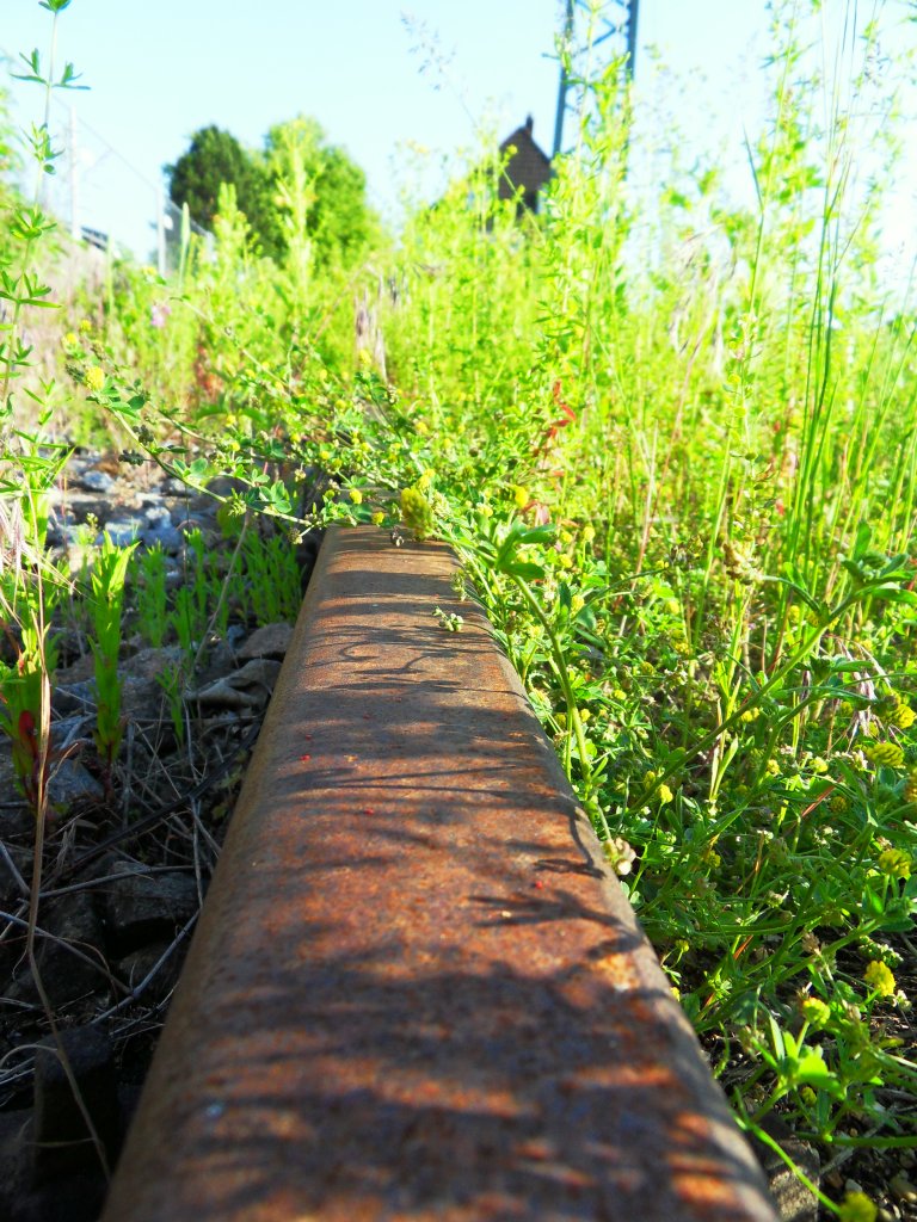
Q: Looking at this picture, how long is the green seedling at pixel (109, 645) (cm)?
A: 10.7 cm.
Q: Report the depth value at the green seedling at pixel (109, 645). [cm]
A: 51.8 cm.
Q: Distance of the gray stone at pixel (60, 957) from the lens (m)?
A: 0.428 m.
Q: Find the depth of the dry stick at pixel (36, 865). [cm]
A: 38.1 cm.
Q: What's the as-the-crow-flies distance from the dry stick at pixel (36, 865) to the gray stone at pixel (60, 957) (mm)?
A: 65 mm.
